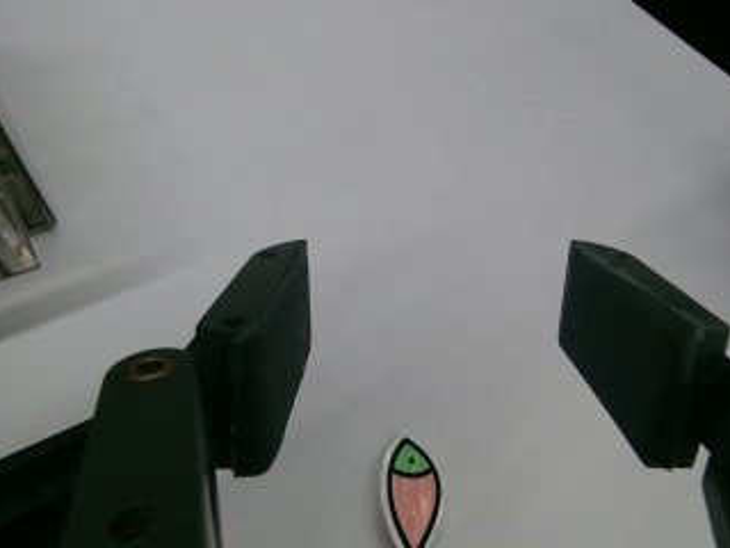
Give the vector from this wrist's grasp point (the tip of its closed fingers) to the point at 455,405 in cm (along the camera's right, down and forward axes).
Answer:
(1.6, 4.5, 8.0)

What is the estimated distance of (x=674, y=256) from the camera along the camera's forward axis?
10.20 inches

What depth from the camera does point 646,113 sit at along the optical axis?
33.1cm

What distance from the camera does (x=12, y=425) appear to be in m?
0.163

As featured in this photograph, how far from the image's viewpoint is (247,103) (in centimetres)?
26.1

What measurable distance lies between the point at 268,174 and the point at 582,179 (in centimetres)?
17.8

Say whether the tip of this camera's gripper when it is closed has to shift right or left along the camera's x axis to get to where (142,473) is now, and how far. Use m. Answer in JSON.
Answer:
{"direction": "left", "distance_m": 0.044}

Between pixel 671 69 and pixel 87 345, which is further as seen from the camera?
pixel 671 69

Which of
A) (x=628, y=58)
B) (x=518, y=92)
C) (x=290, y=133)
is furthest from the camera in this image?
(x=628, y=58)

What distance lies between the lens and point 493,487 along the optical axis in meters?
0.178

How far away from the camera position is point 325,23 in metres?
0.312

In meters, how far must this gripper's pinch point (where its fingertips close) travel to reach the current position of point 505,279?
0.127

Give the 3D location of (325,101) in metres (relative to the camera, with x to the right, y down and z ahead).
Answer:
(-0.021, -0.095, 0.273)

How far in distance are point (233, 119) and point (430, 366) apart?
15.7 cm

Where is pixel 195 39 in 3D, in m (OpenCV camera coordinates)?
(-0.094, -0.130, 0.280)

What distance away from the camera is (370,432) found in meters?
0.181

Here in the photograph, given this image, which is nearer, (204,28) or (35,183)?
(35,183)

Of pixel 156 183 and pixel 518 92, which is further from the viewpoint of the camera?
pixel 518 92

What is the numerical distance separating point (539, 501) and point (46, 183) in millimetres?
233

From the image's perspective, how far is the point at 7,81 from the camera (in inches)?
9.44

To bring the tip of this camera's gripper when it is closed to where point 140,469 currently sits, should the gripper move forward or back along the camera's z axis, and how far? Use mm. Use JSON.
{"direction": "back", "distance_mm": 54}

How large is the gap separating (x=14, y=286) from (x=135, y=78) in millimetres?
124

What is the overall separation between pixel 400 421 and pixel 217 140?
15.8 centimetres

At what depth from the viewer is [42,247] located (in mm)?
197

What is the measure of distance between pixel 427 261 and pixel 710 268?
0.545ft

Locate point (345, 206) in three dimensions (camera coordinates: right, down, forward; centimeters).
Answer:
(-0.9, -3.2, 23.6)

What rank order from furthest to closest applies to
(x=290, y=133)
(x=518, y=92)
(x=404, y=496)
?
(x=518, y=92)
(x=290, y=133)
(x=404, y=496)
